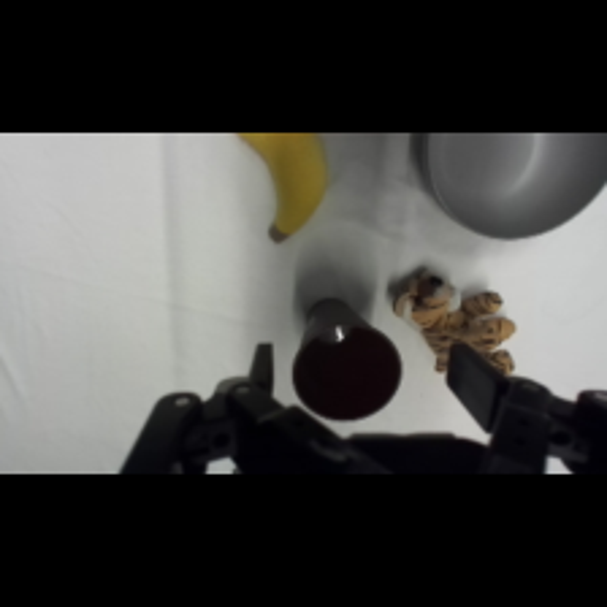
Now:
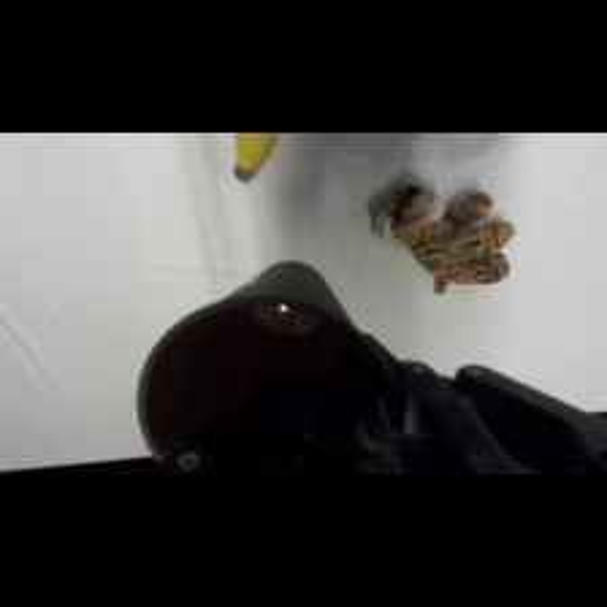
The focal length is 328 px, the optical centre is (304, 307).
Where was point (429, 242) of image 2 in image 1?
[443, 329]
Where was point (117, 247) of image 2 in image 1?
[132, 281]
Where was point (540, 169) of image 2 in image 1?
[540, 278]
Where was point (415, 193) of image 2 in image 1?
[438, 284]
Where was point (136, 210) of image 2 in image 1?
[162, 248]
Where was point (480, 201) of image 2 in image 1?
[493, 300]
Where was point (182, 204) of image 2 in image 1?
[210, 251]
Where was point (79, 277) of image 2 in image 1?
[82, 303]
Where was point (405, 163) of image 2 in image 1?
[426, 253]
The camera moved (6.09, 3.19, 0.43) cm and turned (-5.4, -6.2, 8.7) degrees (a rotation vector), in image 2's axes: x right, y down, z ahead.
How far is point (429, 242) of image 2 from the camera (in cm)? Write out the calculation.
Same point in image 1: (443, 329)
Lens distortion: small
Corrected for the turn = (443, 329) rotated by (5.4, 6.2, -8.7) degrees = (487, 273)
Shift in x = 487 - 429 = 58 px
Pixels from centre = 487 - 304 = 183 px
Depth = (focal length * move right - pixels from centre * move ahead) / shift = (328 * 6.09 - 183 * 0.43) / 58 = (1997.52 - 78.69) / 58 = 1918.83 / 58 = 33.1 cm
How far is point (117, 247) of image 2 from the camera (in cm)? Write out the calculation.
Same point in image 1: (132, 281)
Lens distortion: small
Corrected for the turn = (132, 281) rotated by (5.4, 6.2, -8.7) degrees = (170, 274)
Shift in x = 170 - 117 = 53 px
Pixels from centre = 170 - 304 = -134 px
Depth = (focal length * move right - pixels from centre * move ahead) / shift = (328 * 6.09 - (-134) * 0.43) / 53 = (1997.52 - (-57.62)) / 53 = 2055.14 / 53 = 38.8 cm
